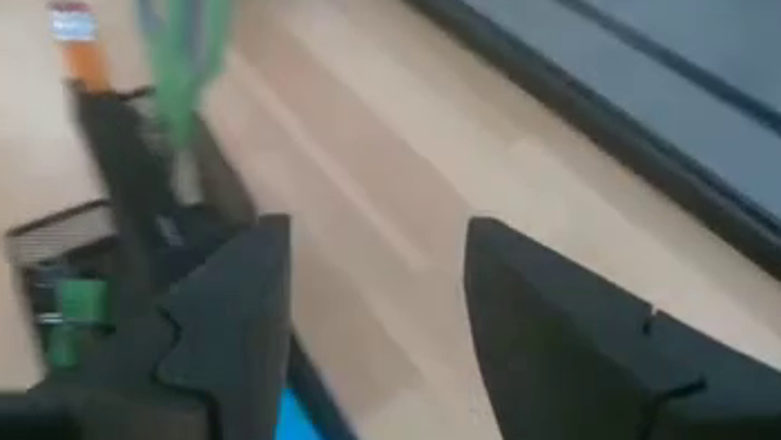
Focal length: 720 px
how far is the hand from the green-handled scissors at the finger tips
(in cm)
About 25.0 cm.
